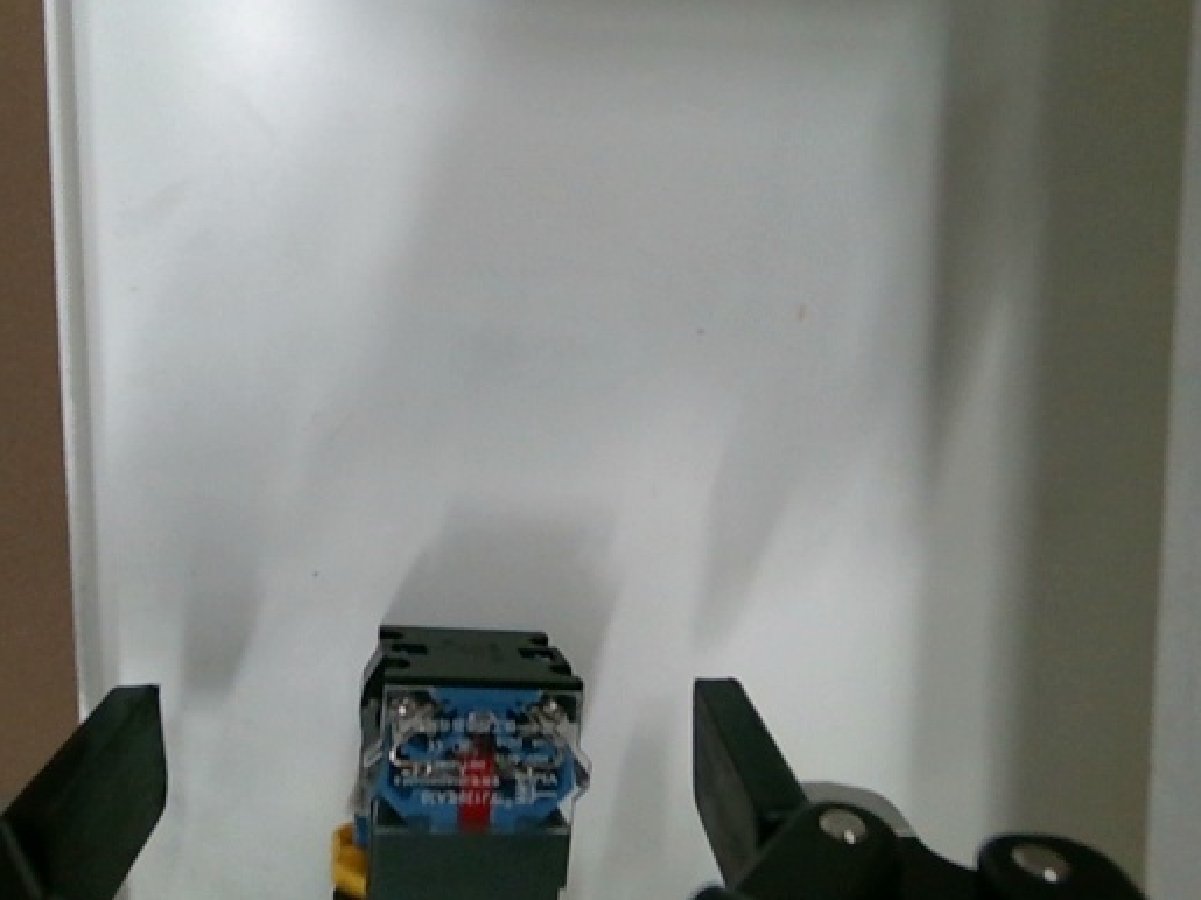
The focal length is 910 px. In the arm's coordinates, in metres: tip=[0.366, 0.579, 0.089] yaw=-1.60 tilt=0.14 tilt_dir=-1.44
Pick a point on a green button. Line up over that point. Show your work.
Green button: at (472, 770)
Spot straight below the gripper: (428, 700)
Gap right in the picture ≈ 0.005 m
Gap up in the picture ≈ -0.003 m
Picture right, in the arm's axes = (cos(yaw), sin(yaw)) = (cos(-1.60), sin(-1.60)) = (-0.029, -1.000)
Picture up, in the arm's axes = (-sin(yaw), cos(yaw)) = (1.000, -0.029)
Move = gap right × picture right + gap up × picture up = 0.005 × (-0.029, -1.000) + (-0.003) × (1.000, -0.029) = (-0.003, -0.005) m
Goal = tip + move = (0.366, 0.579) + (-0.003, -0.005) = (0.363, 0.574) m
Distance to move = √((-0.003)² + (-0.005)²) = 0.006 m
Lined up before moving (within 0.02 m)? 0.006 < 0.02, so yes
